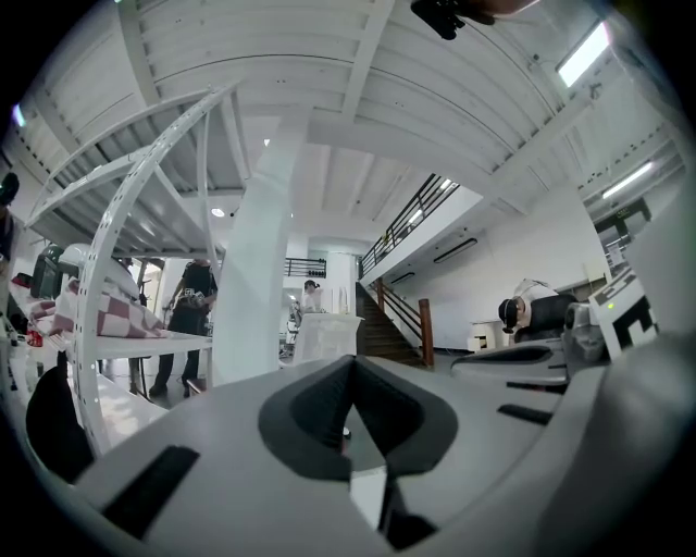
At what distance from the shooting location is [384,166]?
13.015 ft

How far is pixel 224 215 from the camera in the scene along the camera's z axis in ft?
12.605

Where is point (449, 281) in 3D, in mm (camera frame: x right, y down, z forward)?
(2393, 102, 3638)

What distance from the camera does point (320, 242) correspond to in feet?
20.256

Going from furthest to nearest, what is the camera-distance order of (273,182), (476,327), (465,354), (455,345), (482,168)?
(455,345), (465,354), (476,327), (482,168), (273,182)

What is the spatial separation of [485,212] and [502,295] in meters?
1.565

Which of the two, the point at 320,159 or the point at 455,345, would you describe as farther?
the point at 320,159

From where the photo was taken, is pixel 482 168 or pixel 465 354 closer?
pixel 482 168

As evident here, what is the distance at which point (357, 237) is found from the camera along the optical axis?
614.7 cm

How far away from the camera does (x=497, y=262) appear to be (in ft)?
8.319

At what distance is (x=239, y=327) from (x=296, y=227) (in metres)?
5.959

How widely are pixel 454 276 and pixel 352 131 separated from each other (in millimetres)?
3619

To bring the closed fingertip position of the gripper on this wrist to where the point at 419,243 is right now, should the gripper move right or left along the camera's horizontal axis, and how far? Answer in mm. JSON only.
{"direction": "right", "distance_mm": 1382}

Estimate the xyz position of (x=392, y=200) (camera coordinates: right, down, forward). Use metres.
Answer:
(1.345, -2.504, 5.016)

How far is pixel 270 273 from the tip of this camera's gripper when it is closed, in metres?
0.576

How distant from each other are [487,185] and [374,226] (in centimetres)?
477.4

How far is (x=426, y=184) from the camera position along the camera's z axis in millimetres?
3042

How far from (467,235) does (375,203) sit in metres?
3.275

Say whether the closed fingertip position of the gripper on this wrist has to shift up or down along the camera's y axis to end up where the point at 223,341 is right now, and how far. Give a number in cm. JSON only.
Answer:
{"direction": "down", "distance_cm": 17.5}

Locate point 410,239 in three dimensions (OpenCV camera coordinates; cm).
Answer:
(130.8, -81.7, 344.3)

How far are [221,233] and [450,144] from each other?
5544mm

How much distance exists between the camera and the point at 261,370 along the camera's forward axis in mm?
484

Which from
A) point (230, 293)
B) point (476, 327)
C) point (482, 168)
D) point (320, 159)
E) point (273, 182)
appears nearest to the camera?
point (230, 293)

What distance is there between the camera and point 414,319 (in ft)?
11.276

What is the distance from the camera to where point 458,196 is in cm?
222.4

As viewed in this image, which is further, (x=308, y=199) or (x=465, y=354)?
(x=308, y=199)

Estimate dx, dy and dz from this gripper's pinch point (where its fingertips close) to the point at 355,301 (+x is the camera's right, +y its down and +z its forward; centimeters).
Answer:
(5.9, 35.2, 253.6)
